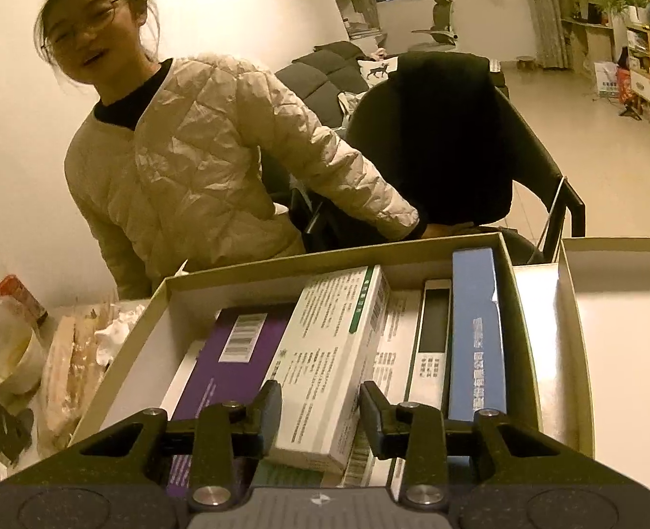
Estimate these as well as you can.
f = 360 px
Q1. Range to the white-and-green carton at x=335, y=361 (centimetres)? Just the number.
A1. 16.9

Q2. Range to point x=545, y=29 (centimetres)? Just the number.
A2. 296.1

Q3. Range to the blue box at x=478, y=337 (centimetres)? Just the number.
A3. 14.7

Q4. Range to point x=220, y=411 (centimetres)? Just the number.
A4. 8.7

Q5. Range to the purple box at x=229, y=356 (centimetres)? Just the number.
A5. 22.2

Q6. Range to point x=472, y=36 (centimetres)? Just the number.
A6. 329.8

